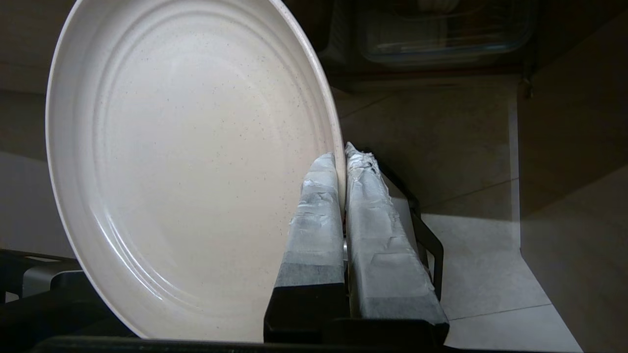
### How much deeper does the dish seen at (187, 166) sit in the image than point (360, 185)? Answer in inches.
approximately 3.0 inches

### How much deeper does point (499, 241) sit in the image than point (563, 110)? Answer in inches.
approximately 14.3 inches

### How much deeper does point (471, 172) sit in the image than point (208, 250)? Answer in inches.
approximately 25.8 inches

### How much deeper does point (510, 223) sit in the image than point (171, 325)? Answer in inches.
approximately 24.6 inches

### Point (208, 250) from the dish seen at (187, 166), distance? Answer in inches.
approximately 2.0 inches

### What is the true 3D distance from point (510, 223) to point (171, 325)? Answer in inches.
approximately 33.8 inches

